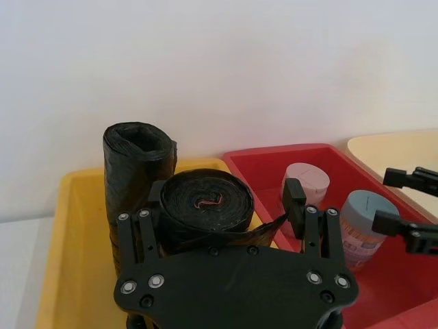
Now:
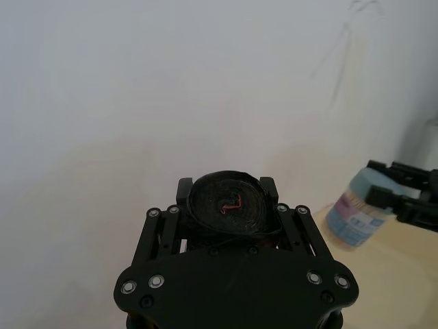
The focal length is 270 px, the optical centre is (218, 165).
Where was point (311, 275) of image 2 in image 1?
on the gripper
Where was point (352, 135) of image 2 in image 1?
out of view
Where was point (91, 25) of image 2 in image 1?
out of view
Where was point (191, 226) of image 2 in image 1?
moved
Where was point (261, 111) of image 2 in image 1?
out of view
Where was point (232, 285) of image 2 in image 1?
on the gripper
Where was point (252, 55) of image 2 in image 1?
out of view
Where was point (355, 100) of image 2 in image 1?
out of view
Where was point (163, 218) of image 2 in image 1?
on the gripper
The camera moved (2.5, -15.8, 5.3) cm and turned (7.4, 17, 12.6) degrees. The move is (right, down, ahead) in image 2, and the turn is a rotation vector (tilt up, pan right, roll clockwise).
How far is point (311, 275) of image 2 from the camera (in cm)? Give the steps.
Match in image 1: it moves with the camera, so can't triangulate
Depth by eye: about 11.0 cm
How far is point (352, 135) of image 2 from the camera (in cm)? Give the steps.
Match in image 1: out of view, so can't triangulate
Depth by eye: about 57.6 cm
